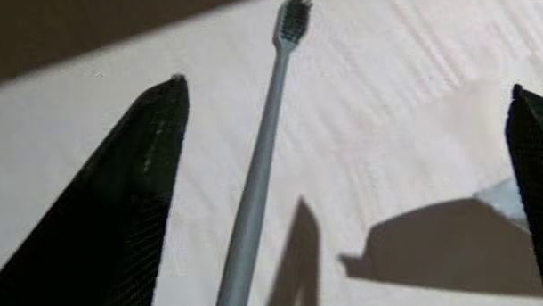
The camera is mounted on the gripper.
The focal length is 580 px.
depth to the spot at (306, 301): 23.5 centimeters
distance from camera to the spot at (277, 169): 24.5 centimeters
the spot at (291, 46) depth estimate: 25.8 centimeters
camera depth of the spot at (406, 241): 25.3 centimeters
line length the spot at (257, 103) to the spot at (406, 241): 8.8 centimeters
measured depth of the spot at (261, 12): 26.1 centimeters
